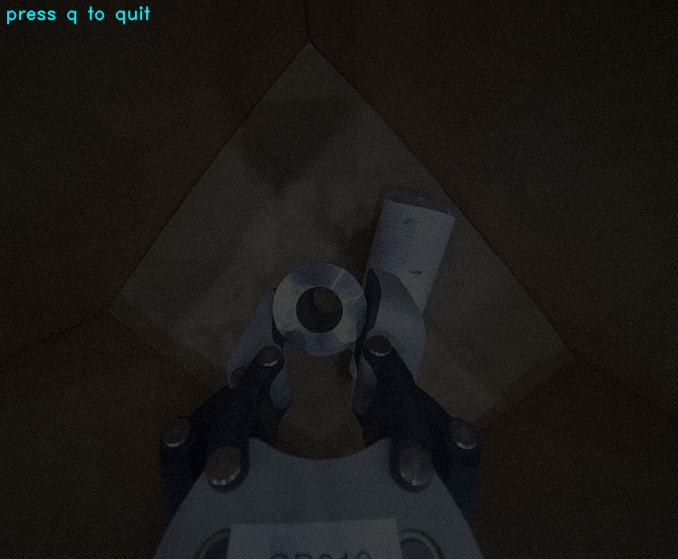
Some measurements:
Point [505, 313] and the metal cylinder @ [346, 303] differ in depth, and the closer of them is the metal cylinder @ [346, 303].
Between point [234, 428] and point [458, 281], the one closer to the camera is point [234, 428].
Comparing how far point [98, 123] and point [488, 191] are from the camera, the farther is point [488, 191].
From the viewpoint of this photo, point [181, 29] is 2.7 inches away.
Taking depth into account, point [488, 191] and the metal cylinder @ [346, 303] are 3.4 inches apart.
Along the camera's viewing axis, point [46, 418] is 4.6 inches out.
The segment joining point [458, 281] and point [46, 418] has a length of 9.6 inches.
